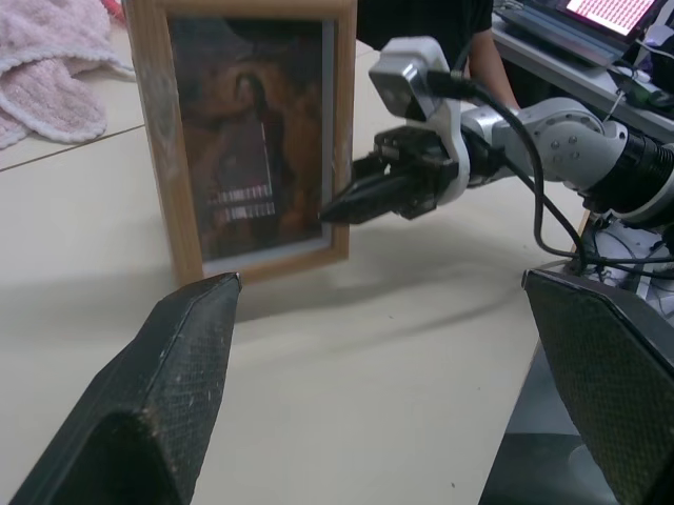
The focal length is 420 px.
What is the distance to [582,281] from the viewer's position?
0.08 m

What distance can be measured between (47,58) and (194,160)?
275 mm

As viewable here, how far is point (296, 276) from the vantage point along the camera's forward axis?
292mm

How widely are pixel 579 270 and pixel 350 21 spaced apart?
0.983 ft

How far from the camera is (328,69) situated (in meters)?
0.23

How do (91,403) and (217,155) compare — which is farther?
(217,155)

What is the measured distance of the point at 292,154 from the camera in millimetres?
244

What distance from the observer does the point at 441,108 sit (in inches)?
10.25

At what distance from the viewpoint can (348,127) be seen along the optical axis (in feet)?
0.81

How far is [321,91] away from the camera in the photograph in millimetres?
233

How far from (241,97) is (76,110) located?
0.23 m

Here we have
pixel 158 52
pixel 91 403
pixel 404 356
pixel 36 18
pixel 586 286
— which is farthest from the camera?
pixel 36 18

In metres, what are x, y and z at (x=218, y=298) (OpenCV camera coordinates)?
(-0.024, 0.009, 0.086)

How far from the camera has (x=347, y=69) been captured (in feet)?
0.75

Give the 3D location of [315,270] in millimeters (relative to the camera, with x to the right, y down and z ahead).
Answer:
(-15, 12, 300)

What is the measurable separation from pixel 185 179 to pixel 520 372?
10.02 inches

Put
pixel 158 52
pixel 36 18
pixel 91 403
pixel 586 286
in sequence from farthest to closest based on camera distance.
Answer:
pixel 36 18 > pixel 158 52 > pixel 586 286 > pixel 91 403

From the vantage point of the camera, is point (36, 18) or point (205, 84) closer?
point (205, 84)

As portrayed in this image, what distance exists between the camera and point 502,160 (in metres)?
0.30

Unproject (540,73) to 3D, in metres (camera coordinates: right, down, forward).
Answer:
(0.455, -0.404, 0.916)

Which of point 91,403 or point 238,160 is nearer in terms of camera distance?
point 91,403

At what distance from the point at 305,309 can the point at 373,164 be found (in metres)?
0.11

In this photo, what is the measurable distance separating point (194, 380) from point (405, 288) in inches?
10.03
